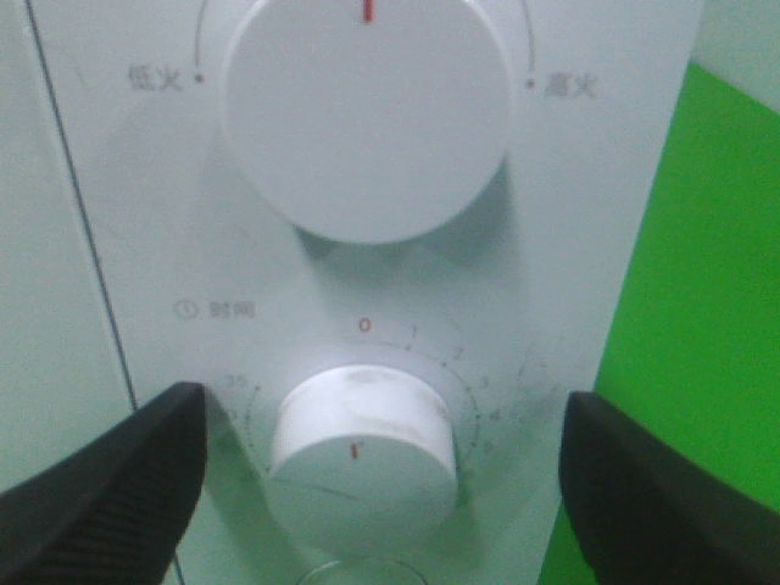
Tell me which of the white dial @ [367, 110] and the round button @ [363, 484] is more distant from the lens.

The round button

Would a 0.047 m slot accommodate the round button @ [363, 484] widthwise? Yes or no?

Yes

